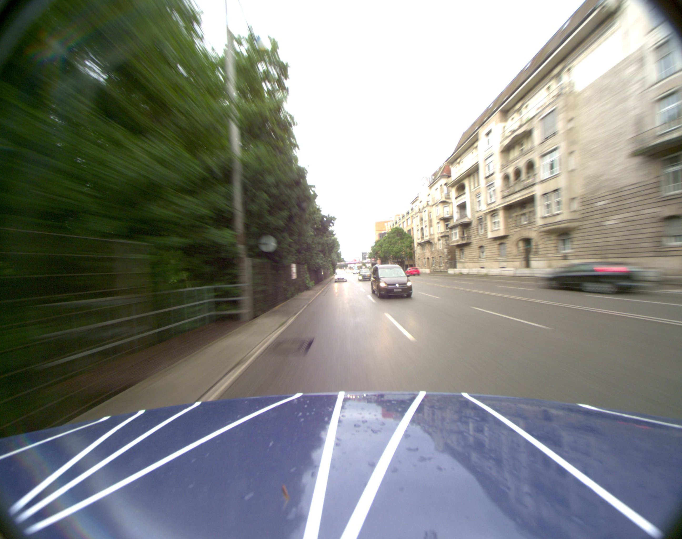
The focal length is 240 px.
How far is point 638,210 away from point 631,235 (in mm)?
1619

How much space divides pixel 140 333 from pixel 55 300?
1527 mm

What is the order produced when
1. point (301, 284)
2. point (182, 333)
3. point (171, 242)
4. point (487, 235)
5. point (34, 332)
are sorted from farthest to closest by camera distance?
point (487, 235)
point (301, 284)
point (182, 333)
point (171, 242)
point (34, 332)

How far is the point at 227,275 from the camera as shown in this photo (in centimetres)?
838

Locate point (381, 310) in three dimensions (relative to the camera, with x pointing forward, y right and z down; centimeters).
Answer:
(960, 158, 153)

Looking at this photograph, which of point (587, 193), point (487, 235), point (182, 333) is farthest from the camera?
point (487, 235)

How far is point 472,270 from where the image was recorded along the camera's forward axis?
31.1m

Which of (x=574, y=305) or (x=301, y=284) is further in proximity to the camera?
(x=301, y=284)

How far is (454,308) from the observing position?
9361mm

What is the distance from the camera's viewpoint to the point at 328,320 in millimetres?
8181

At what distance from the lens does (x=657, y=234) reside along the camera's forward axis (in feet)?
48.1

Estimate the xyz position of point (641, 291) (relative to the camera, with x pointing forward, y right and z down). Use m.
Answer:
(8.94, 11.17, 0.71)

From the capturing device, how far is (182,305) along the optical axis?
6817mm

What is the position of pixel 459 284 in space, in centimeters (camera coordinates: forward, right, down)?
(1906, 932, 102)

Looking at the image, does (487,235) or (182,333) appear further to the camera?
(487,235)

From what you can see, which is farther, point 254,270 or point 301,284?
point 301,284

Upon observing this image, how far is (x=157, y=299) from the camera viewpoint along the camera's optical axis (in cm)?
500

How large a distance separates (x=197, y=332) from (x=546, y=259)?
2862 centimetres

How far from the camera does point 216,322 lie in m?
8.55

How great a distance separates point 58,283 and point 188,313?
11.8 feet

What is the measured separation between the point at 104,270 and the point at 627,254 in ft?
86.9

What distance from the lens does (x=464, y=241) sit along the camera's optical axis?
36.3 meters

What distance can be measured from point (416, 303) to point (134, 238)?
9.84m
